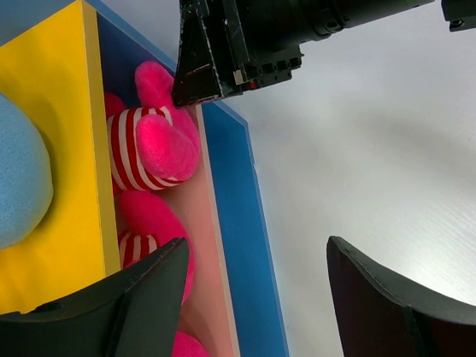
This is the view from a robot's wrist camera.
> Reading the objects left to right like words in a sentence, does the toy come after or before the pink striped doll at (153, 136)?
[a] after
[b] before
b
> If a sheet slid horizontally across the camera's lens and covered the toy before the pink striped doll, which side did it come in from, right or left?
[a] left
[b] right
a
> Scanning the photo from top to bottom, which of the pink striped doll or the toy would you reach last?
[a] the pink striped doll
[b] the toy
b
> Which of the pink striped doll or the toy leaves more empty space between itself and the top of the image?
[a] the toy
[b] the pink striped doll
a
